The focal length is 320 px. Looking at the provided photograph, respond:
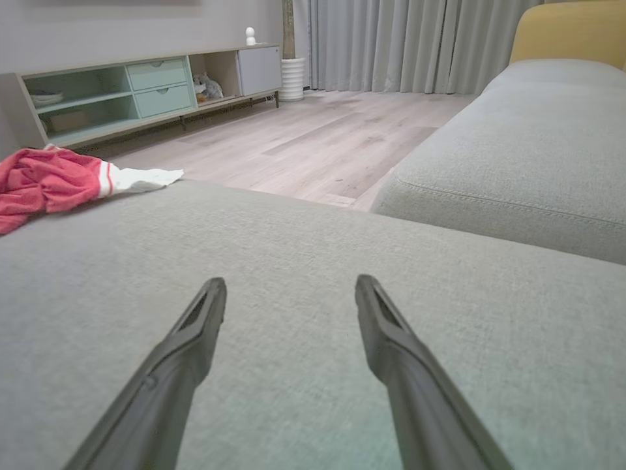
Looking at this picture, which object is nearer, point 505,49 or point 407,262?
point 407,262

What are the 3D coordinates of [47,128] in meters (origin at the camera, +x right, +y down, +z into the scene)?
(-1.489, -0.603, 1.710)

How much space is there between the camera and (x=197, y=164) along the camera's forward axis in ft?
5.659

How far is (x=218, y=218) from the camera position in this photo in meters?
0.320

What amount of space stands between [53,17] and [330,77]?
266.7cm

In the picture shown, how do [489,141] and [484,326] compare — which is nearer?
[484,326]

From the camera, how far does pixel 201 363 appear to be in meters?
0.079

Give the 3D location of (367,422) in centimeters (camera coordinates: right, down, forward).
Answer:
(2.3, 8.0, 13.3)

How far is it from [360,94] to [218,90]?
60.29 inches

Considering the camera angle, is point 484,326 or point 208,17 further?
point 208,17

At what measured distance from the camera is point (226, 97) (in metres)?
2.596

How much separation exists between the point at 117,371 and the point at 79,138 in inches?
77.99

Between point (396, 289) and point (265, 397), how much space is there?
0.358 ft

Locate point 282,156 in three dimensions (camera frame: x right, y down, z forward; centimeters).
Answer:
(-16.9, -41.7, 176.1)

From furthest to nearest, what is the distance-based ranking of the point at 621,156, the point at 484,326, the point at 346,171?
the point at 346,171 > the point at 621,156 > the point at 484,326

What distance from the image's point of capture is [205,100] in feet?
8.030

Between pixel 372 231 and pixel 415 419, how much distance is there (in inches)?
9.26

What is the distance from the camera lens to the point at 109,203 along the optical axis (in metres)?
0.369

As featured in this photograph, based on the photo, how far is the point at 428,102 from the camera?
292.1 cm

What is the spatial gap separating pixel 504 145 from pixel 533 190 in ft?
0.455

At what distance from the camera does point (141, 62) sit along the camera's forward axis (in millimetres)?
1853

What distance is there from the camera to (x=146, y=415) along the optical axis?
2.24 inches

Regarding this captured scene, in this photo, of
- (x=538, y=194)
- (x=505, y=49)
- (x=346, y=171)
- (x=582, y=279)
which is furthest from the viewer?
(x=505, y=49)
